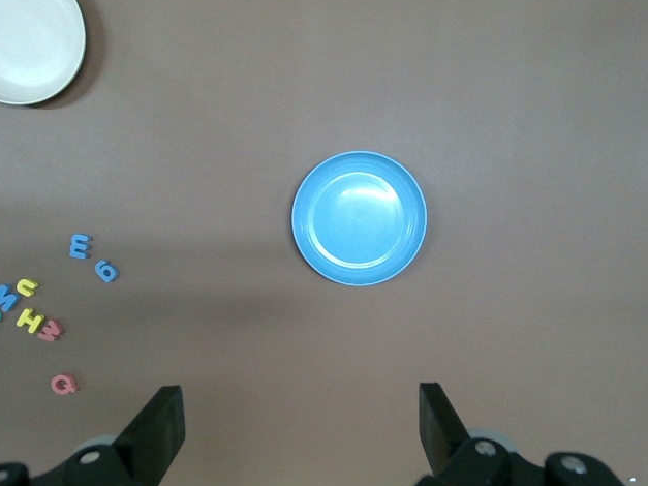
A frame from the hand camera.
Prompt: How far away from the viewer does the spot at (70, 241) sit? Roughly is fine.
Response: 618 millimeters

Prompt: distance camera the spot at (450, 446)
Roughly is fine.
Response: 113 millimeters

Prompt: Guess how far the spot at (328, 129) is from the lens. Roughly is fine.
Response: 597 millimeters

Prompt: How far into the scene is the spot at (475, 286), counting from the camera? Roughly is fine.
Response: 621 millimeters

